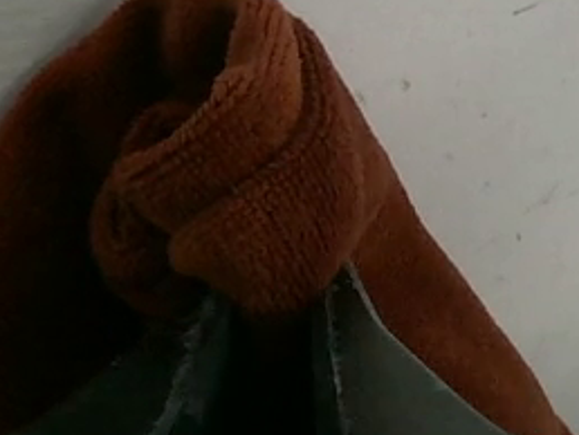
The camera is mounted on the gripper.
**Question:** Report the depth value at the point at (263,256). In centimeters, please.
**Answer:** 11.9 cm

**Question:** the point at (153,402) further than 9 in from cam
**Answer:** no

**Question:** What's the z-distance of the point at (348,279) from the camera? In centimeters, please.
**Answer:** 12.6 cm

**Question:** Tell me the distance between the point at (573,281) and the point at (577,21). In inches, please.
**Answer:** 3.3 in

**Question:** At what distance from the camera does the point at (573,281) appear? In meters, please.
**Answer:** 0.277 m

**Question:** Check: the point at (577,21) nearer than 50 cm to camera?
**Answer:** yes

